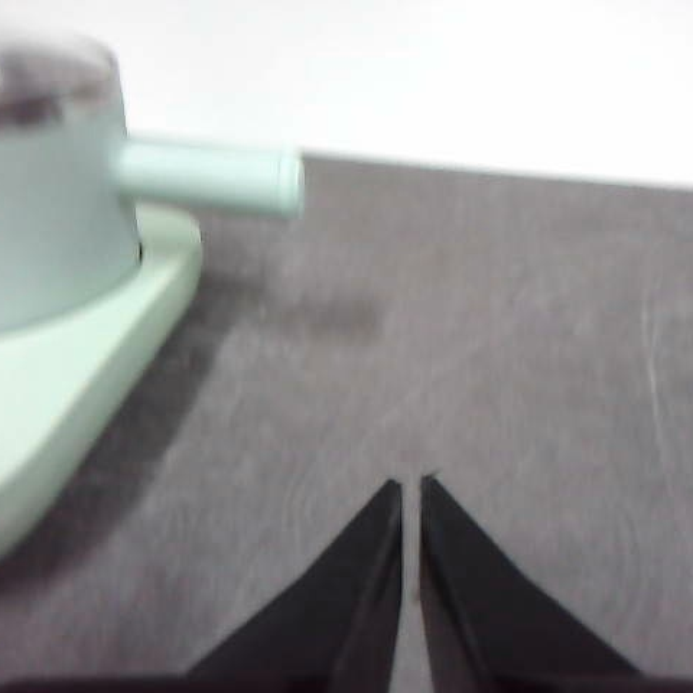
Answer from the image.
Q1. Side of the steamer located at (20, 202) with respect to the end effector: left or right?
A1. Left

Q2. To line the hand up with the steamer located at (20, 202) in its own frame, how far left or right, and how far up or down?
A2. Left 5.9 inches; up 1.3 inches

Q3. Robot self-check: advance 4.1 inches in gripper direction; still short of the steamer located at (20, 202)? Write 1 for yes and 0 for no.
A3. 1

